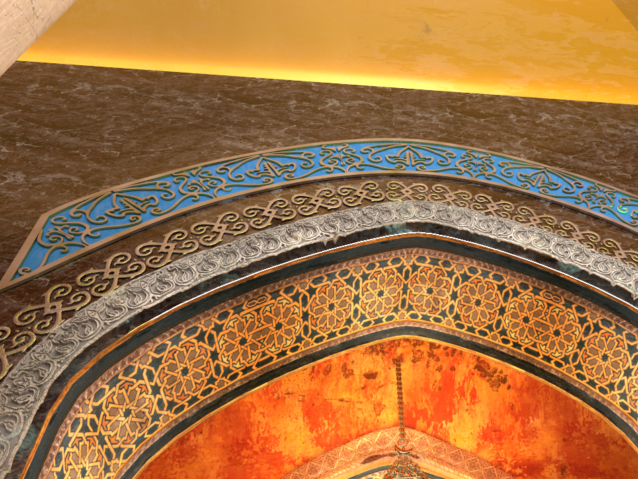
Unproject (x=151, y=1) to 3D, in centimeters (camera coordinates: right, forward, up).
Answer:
(-144, 575, 209)

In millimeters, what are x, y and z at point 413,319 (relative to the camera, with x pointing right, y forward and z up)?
(761, 4588, -643)

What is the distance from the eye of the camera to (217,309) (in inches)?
148

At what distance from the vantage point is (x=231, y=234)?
403 cm

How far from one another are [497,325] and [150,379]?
239 cm

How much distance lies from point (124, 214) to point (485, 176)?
259 centimetres

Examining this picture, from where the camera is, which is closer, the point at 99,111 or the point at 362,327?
the point at 362,327

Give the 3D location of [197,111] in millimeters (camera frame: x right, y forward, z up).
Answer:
(-986, 5286, 1058)

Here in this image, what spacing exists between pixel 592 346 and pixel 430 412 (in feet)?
9.10

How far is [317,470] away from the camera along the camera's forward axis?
236 inches

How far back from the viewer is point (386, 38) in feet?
18.7

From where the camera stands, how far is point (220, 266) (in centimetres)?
365

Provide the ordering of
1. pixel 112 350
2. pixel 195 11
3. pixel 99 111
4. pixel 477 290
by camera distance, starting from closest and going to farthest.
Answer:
pixel 112 350 < pixel 477 290 < pixel 99 111 < pixel 195 11

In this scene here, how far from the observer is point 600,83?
5696 mm

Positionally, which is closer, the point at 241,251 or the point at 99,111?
the point at 241,251

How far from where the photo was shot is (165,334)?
359 centimetres

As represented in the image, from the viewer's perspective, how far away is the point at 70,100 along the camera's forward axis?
5.37 metres

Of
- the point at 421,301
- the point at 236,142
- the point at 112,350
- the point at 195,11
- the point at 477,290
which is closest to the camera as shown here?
the point at 112,350

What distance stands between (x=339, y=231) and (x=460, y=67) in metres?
2.80

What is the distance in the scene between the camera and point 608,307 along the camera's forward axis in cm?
354

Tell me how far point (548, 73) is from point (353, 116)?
217 centimetres

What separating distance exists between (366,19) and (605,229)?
3.09 m

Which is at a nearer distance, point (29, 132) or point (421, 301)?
point (421, 301)
